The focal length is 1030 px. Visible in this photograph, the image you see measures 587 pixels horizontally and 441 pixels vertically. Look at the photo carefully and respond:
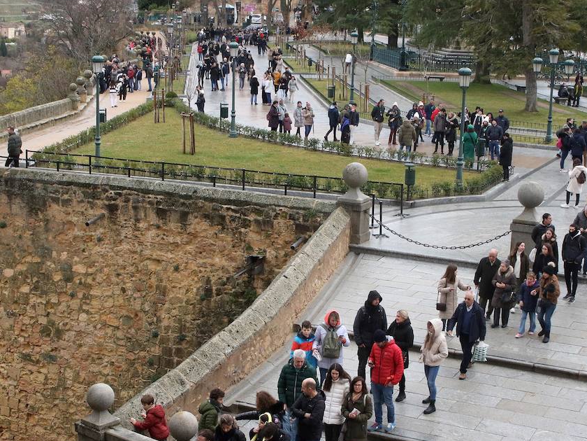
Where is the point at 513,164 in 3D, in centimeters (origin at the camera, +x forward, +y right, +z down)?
(2757, 593, -149)

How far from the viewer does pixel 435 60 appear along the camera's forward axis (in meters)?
51.5

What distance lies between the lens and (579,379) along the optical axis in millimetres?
12711

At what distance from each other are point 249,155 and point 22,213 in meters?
9.62

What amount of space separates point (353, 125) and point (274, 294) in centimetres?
1734

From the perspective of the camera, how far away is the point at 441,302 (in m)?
13.4

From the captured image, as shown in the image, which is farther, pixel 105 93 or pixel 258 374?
pixel 105 93

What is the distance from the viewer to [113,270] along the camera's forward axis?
60.5 ft

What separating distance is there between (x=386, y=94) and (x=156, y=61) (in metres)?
14.9

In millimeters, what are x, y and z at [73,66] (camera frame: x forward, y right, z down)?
(55435, -11872, -8258)

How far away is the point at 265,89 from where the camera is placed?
132 ft

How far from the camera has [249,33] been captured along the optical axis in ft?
235

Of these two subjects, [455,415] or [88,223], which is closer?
[455,415]

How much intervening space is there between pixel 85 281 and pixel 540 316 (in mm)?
8712

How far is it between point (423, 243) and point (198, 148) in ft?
42.6

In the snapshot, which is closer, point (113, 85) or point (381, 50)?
point (113, 85)

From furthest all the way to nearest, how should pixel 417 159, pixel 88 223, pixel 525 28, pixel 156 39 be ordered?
pixel 156 39 > pixel 525 28 > pixel 417 159 > pixel 88 223

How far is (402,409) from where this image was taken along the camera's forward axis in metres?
12.0

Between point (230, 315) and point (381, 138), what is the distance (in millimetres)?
15244

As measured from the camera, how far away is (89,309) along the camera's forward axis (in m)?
18.6

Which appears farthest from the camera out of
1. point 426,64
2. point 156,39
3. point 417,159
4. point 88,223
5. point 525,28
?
point 156,39

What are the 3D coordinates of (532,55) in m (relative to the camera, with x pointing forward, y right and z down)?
(38.95, 9.06, -6.24)

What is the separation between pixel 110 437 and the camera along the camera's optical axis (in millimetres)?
10503
